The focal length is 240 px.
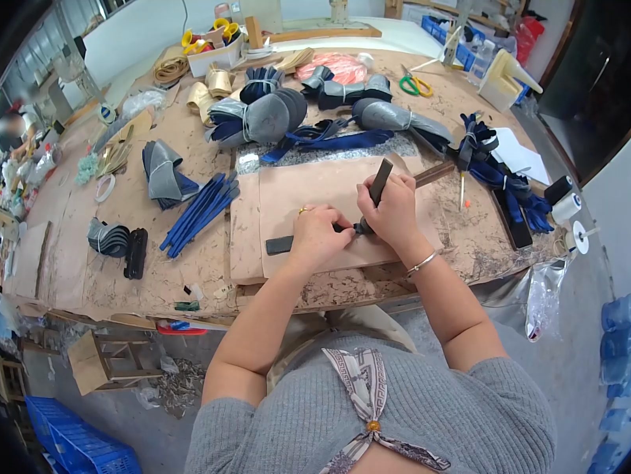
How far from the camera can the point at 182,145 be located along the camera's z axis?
0.536 metres

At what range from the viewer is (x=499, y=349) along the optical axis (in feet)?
0.771

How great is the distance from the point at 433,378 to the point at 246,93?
2.212 feet

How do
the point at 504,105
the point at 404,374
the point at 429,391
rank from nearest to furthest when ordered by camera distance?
the point at 429,391 < the point at 404,374 < the point at 504,105

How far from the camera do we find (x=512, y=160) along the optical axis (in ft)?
1.444

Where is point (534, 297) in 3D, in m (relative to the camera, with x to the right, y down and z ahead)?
(0.567, 0.163, 0.423)

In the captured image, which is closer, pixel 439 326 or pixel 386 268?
pixel 439 326

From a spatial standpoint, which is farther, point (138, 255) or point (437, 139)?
point (437, 139)

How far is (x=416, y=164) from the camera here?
46.1 centimetres

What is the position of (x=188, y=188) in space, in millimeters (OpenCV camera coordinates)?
(-263, -99, 446)

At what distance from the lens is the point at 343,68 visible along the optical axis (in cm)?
59.0

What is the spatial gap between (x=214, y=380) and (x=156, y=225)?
35.9cm

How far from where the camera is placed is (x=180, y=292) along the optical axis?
397 millimetres

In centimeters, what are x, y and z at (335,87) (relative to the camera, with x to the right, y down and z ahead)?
(4.4, -36.3, 51.1)

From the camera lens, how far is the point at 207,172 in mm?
498

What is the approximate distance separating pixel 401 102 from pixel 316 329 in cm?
63.8

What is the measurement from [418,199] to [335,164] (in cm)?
17.5

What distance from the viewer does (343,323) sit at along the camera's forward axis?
56.6 centimetres

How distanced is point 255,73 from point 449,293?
2.136 ft

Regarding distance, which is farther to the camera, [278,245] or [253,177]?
[253,177]

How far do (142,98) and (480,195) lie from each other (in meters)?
1.026

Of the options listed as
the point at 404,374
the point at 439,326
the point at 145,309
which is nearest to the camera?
the point at 404,374

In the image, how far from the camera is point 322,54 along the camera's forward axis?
1.980 ft
